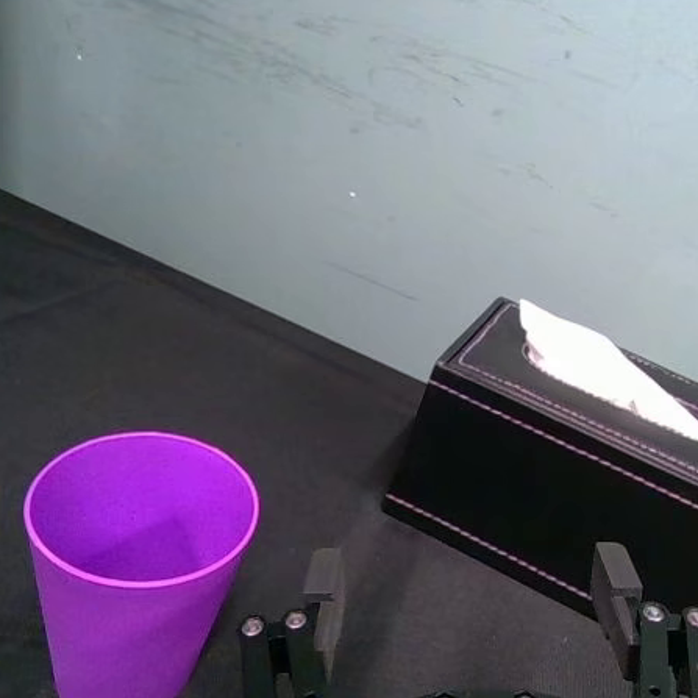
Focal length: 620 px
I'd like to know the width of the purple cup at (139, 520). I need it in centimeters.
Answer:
5.5 cm.
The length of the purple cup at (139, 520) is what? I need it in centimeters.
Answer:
9.0 cm.
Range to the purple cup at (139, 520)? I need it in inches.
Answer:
8.6 in.
